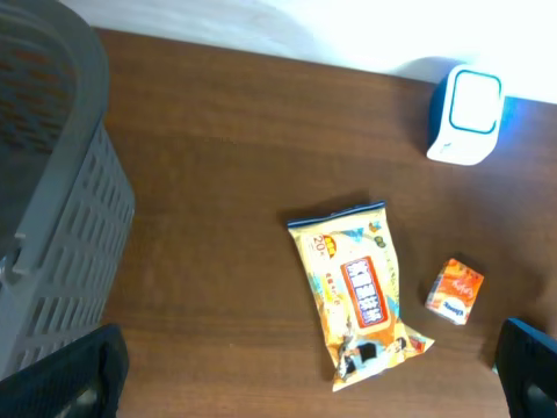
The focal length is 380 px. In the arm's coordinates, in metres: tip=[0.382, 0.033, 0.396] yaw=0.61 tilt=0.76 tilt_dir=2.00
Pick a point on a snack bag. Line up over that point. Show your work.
Snack bag: at (342, 239)
Spot straight below the gripper: (259, 325)
Error right in the image ≈ 0.102 m
Error up in the image ≈ 0.111 m
Image right, in the arm's axes = (cos(yaw), sin(yaw)) = (cos(0.61), sin(0.61)) = (0.820, 0.573)
Image up, in the arm's axes = (-sin(yaw), cos(yaw)) = (-0.573, 0.820)
Move = error right * image right + error up * image up = 0.102 * (0.820, 0.573) + 0.111 * (-0.573, 0.820) = (0.020, 0.149) m
New position = tip + move = (0.382, 0.033) + (0.020, 0.149) = (0.402, 0.182) m
Distance to move = sqrt(0.020^2 + 0.149^2) = 0.150 m
Lined up before moving (within 0.02 m)? 0.150 >= 0.02, so no
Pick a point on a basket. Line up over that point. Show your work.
Basket: at (33, 103)
Spot straight below the gripper: (259, 325)
Error right in the image ≈ -0.235 m
Error up in the image ≈ 0.206 m
Image right, in the arm's axes = (cos(yaw), sin(yaw)) = (cos(0.61), sin(0.61)) = (0.820, 0.573)
Image up, in the arm's axes = (-sin(yaw), cos(yaw)) = (-0.573, 0.820)
Move = error right * image right + error up * image up = -0.235 * (0.820, 0.573) + 0.206 * (-0.573, 0.820) = (-0.311, 0.034) m
New position = tip + move = (0.382, 0.033) + (-0.311, 0.034) = (0.071, 0.067) m
Distance to move = sqrt((-0.311)^2 + 0.034^2) = 0.313 m
Lined up before moving (within 0.02 m)? 0.313 >= 0.02, so no
